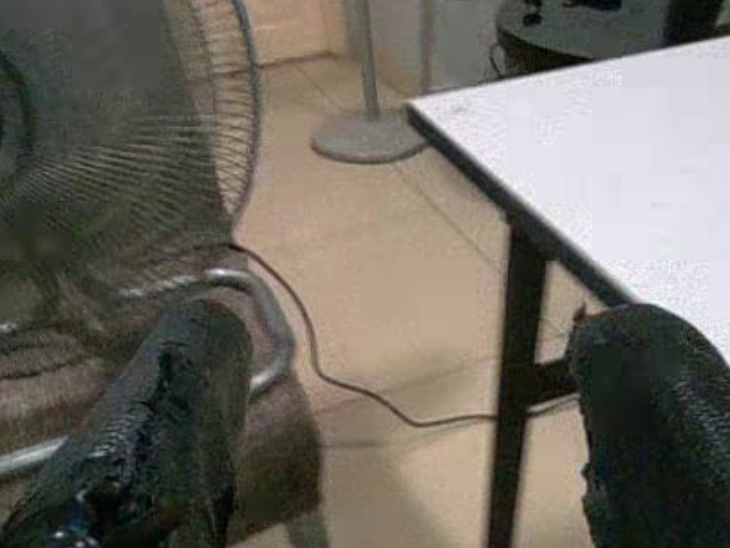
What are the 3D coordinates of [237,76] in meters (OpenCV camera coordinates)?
(-0.095, -0.146, 0.543)

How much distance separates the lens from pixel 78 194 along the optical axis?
0.527m

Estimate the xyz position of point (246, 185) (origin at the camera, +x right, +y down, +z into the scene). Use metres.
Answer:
(-0.096, -0.072, 0.593)

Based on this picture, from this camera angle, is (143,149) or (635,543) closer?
(635,543)

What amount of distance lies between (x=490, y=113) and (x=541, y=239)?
0.459ft

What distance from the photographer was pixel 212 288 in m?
0.708

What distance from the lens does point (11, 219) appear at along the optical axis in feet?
1.725

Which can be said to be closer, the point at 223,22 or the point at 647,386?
the point at 647,386

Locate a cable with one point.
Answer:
[362, 391]

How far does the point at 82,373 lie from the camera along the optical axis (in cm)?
67.3

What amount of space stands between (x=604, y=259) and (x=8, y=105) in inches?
15.48

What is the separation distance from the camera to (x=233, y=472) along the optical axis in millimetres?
89

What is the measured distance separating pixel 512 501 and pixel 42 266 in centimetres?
43.2

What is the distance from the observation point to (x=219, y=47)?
1.734 feet

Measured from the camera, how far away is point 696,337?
8.1cm

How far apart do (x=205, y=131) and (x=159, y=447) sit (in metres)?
0.508

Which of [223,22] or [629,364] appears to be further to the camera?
[223,22]

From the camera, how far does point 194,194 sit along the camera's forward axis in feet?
1.890
